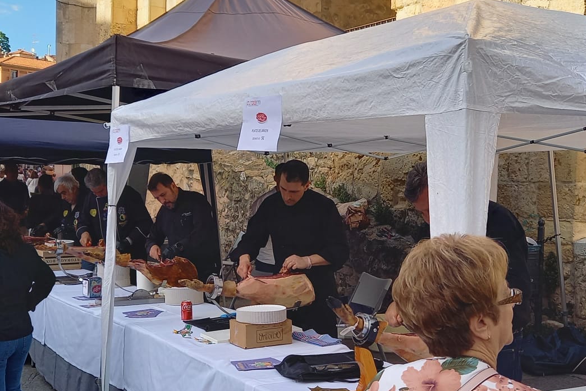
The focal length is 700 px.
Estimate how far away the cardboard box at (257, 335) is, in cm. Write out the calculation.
Edge pixels: (229, 333), (292, 334)
Actual size ≈ 30.3 cm
Size in the image = √((292 − 229)² + (334 − 333)²) = 63 px
Distance from the camera = focal length × actual size / size in the image = 700 × 30.3 / 63 = 336.7 cm
